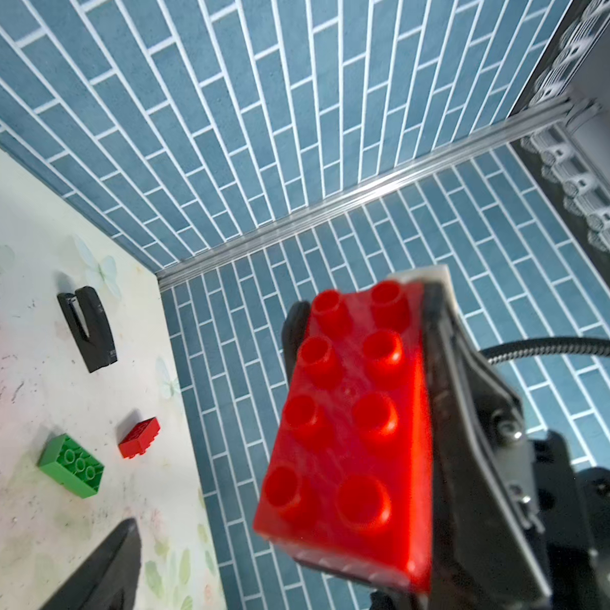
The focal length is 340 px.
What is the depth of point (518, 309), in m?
0.675
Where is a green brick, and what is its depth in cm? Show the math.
Pixel: (69, 464)
Edges: (45, 446), (98, 486)
Span in pixels = √((98 - 45)² + (486 - 446)²) = 66 px
True span ≈ 6.9 cm
Distance = focal length × true span / span in pixels = 340 × 6.9 / 66 = 35.5 cm
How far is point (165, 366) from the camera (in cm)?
69.4
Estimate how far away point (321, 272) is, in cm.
76.8
